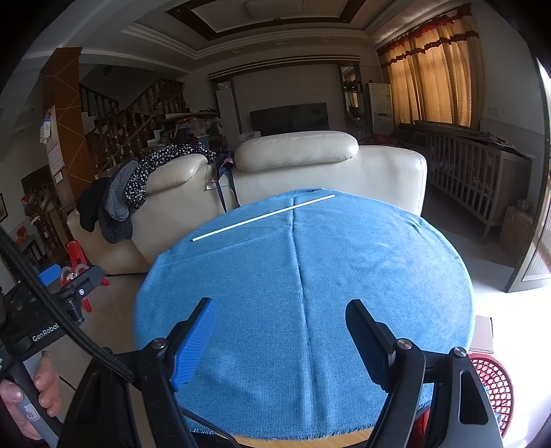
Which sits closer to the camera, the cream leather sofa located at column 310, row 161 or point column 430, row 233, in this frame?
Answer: It looks like point column 430, row 233 is nearer.
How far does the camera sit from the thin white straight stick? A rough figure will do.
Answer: 738mm.
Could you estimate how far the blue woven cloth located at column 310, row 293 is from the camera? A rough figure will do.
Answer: It's about 407mm away.
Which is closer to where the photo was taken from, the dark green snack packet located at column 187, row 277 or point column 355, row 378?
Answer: I can't answer that: there isn't a dark green snack packet in the photo.
